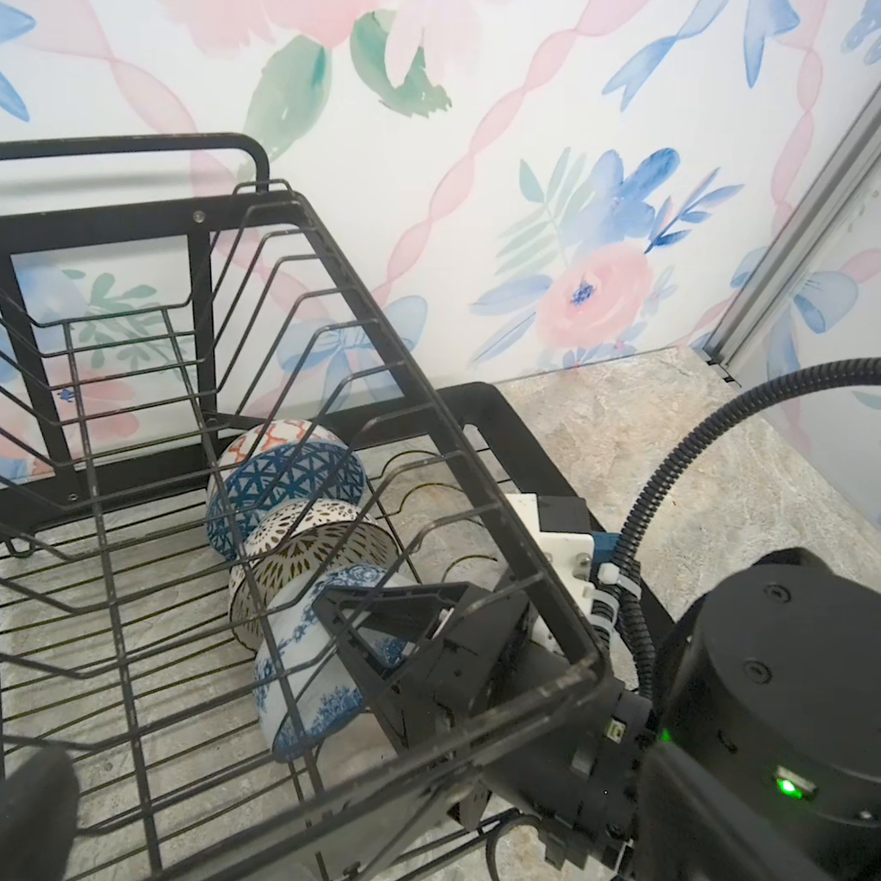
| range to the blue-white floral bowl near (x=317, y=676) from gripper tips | 195 mm |
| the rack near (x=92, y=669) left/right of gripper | left |
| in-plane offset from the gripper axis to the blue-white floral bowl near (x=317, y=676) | 18 mm left, then 132 mm down |
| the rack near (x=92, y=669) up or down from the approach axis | down |
